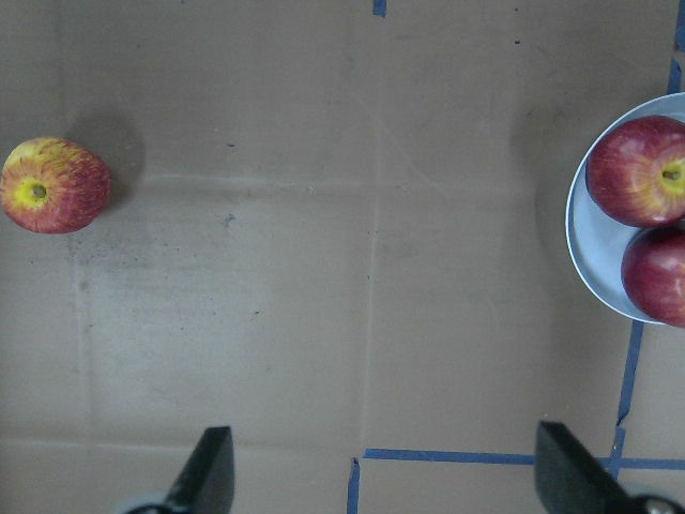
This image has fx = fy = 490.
Input: What is the forward (approach-axis) distance from the jaw tips to the apple at pixel (56, 184) in inches? Tell me briefly.
Output: 7.6 inches in the pointing direction.
Input: Test item: indicate whether the apple at pixel (56, 184) is located left or right of the gripper. Tell me briefly.
Output: I'd say left.
Input: Determine, in the wrist camera frame, whether the TCP must shift up or down to point straight at the apple at pixel (56, 184). Tell me briefly.
Output: The answer is up.
